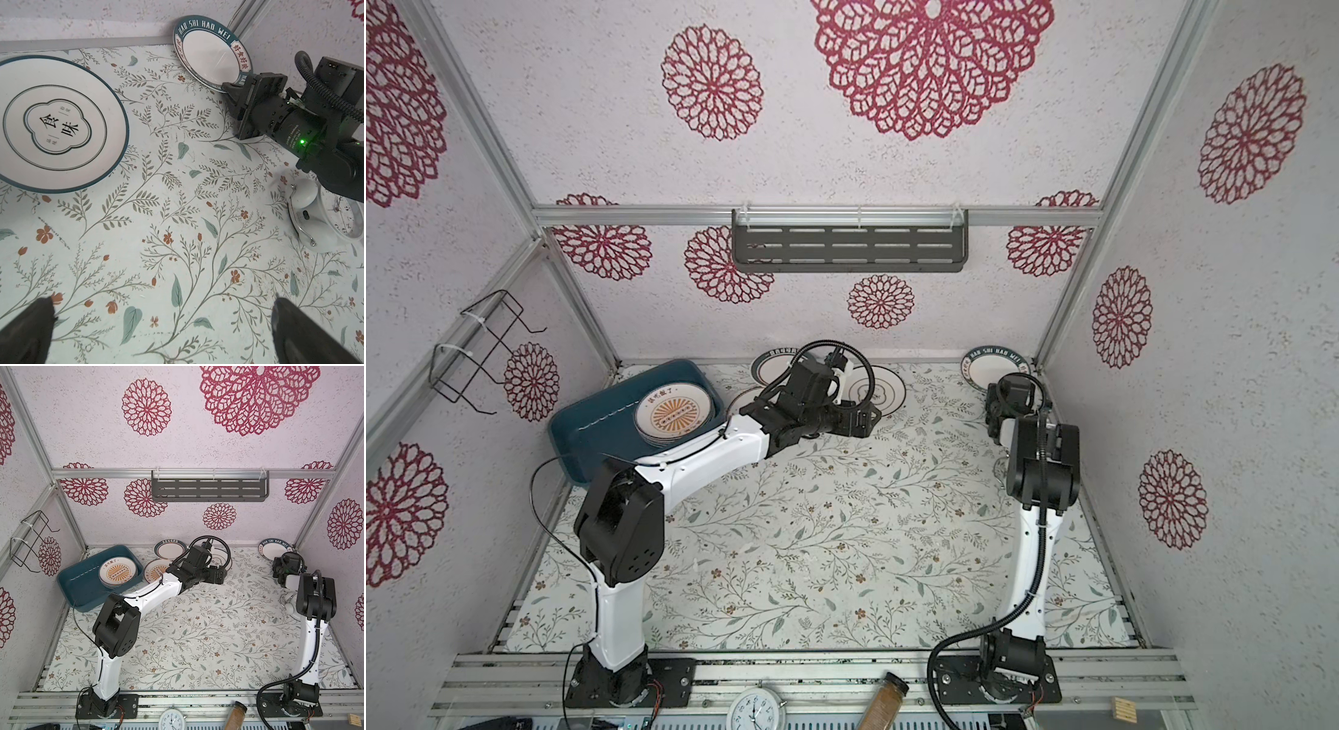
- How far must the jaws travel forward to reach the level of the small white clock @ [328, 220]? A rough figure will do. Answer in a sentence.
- Counting only the direction the gripper points, the small white clock @ [328, 220] is ahead of the jaw tips by 222 millimeters.
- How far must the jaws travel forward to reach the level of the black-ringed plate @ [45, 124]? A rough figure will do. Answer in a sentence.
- Counting only the direction the gripper points, the black-ringed plate @ [45, 124] is ahead of the jaw tips by 223 millimeters.
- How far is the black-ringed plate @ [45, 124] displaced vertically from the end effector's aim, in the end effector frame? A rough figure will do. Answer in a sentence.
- The up/down move of the end effector in its own frame that lines it up with the black-ringed plate @ [45, 124] is 14 millimeters up.
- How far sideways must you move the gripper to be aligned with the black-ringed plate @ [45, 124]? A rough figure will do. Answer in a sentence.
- The left-right offset of the black-ringed plate @ [45, 124] with respect to the end effector is 140 millimeters left.
